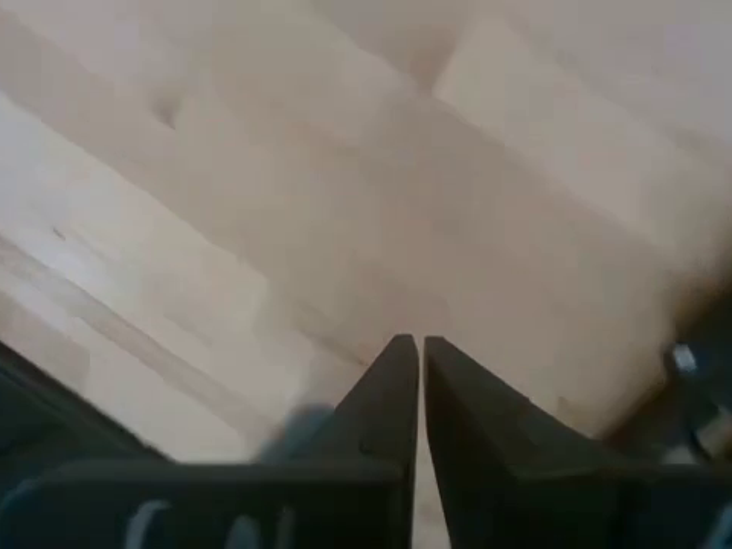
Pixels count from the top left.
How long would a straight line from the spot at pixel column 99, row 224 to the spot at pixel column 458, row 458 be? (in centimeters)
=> 32.0 centimetres
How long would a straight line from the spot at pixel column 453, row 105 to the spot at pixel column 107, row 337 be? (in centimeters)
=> 28.8 centimetres
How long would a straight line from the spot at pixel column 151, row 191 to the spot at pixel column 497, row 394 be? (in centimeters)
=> 28.8 centimetres
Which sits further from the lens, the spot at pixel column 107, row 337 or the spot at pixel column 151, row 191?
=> the spot at pixel column 107, row 337
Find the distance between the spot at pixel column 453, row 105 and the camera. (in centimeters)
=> 24.4 centimetres
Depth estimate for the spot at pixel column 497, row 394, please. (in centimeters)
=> 7.5 centimetres
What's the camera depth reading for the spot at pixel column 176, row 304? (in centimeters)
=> 33.3 centimetres
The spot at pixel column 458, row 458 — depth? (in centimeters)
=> 7.9 centimetres
